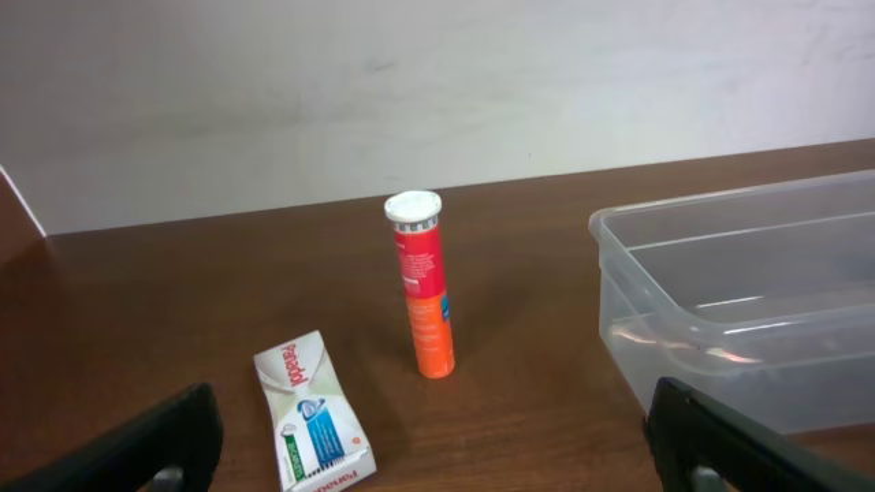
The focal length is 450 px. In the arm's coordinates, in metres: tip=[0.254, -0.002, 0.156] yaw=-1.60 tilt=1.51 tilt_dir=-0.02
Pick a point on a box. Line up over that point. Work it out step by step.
Box: pixel (323, 448)
Going straight down, the gripper lands: below the image
Error right in the image ≈ -0.079 m
Error up in the image ≈ 0.092 m
Image right, in the arm's axes = (cos(yaw), sin(yaw)) = (cos(-1.60), sin(-1.60)) = (-0.029, -1.000)
Image up, in the arm's axes = (-sin(yaw), cos(yaw)) = (1.000, -0.029)
Move = error right × image right + error up × image up = -0.079 × (-0.029, -1.000) + 0.092 × (1.000, -0.029) = (0.094, 0.076) m
Goal = tip + move = (0.254, -0.002) + (0.094, 0.076) = (0.348, 0.074) m
Distance to move = √(0.094² + 0.076²) = 0.121 m
Lined up before the move (within 0.02 m)? 0.121 ≥ 0.02, so no
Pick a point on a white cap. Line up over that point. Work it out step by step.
White cap: pixel (412, 207)
Going straight down, the gripper lands: below the image
Error right in the image ≈ -0.019 m
Error up in the image ≈ 0.178 m
Image right, in the arm's axes = (cos(yaw), sin(yaw)) = (cos(-1.60), sin(-1.60)) = (-0.029, -1.000)
Image up, in the arm's axes = (-sin(yaw), cos(yaw)) = (1.000, -0.029)
Move = error right × image right + error up × image up = -0.019 × (-0.029, -1.000) + 0.178 × (1.000, -0.029) = (0.179, 0.014) m
Goal = tip + move = (0.254, -0.002) + (0.179, 0.014) = (0.433, 0.012) m
Distance to move = √(0.179² + 0.014²) = 0.180 m
Lined up before the move (within 0.02 m)? 0.180 ≥ 0.02, so no
